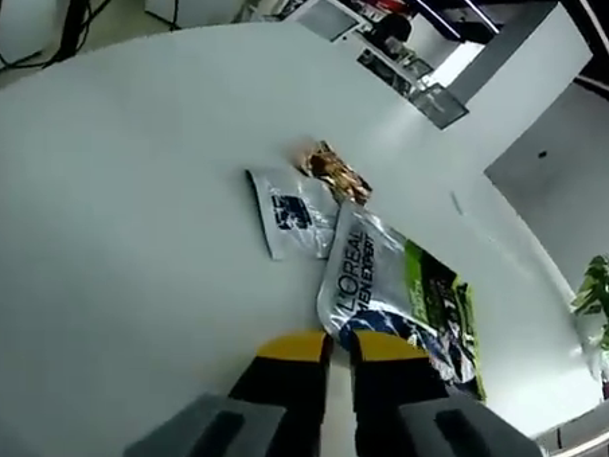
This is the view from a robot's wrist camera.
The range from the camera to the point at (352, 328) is 0.14 m.
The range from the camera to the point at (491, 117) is 2.25 m.
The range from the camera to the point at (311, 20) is 1.23 m.
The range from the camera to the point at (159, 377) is 0.08 m.
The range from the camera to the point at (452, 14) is 3.63 m.
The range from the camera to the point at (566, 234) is 1.86 m.
